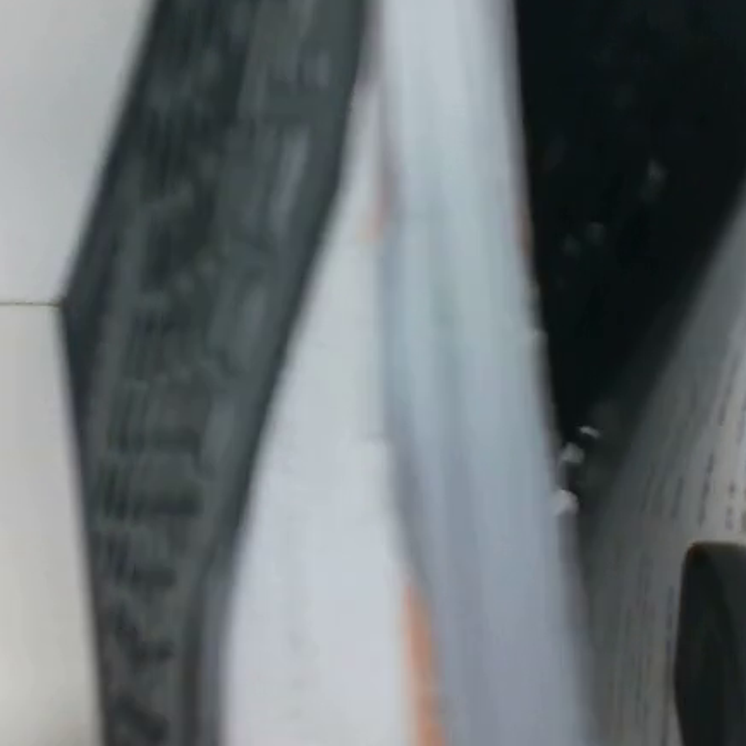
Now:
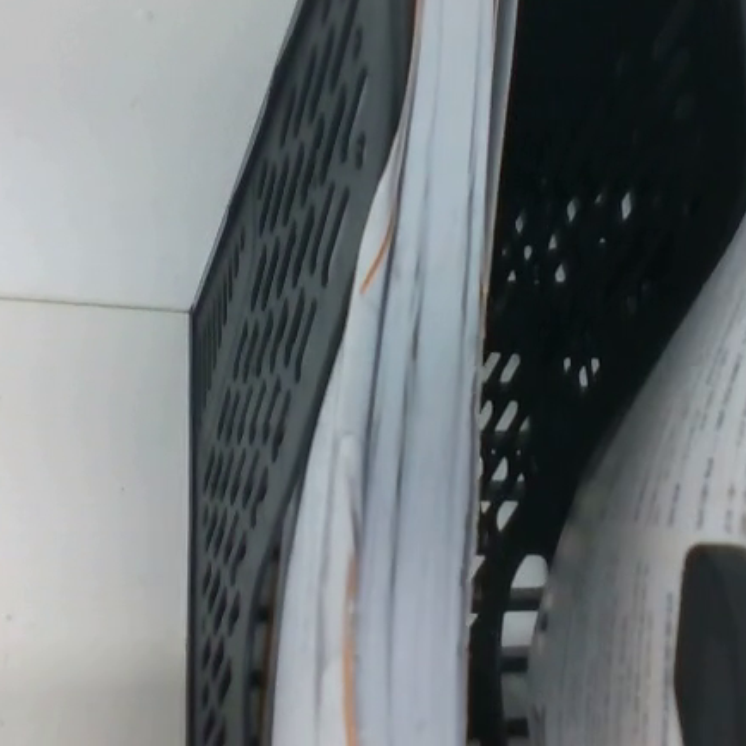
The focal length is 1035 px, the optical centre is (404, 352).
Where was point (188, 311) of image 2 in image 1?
[51, 303]
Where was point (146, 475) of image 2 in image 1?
[20, 497]
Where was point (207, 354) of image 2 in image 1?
[83, 352]
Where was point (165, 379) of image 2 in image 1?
[31, 384]
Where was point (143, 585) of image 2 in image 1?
[29, 625]
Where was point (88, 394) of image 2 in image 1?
out of view
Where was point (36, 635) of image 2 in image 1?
out of view
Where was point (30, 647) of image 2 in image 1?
out of view
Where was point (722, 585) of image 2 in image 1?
on the gripper
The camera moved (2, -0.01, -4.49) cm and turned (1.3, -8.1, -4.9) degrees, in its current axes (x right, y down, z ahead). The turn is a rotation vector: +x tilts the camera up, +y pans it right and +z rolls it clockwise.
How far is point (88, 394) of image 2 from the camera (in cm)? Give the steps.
Match in image 1: out of view, so can't triangulate
Depth by eye ≈ 45.6 cm
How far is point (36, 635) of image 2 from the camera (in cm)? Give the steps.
Match in image 1: out of view, so can't triangulate
Depth by eye ≈ 41.0 cm
